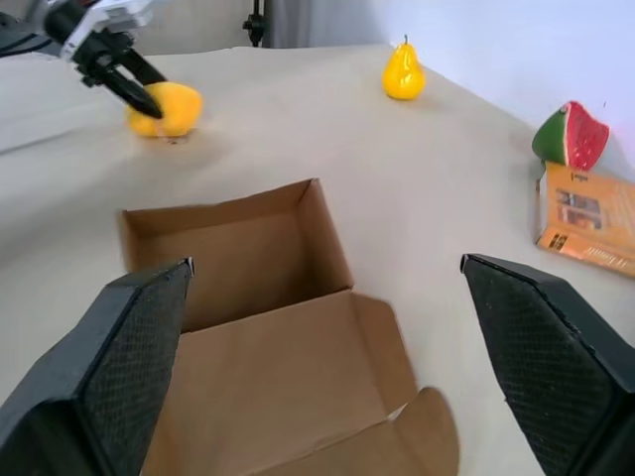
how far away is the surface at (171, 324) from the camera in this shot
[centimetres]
8.6 cm
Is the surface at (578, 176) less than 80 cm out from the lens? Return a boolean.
True
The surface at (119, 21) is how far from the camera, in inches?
14.6 in
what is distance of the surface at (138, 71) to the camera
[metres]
0.425 m
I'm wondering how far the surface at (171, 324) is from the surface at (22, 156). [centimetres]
47.0 cm
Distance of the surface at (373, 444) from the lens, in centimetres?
25.0 cm
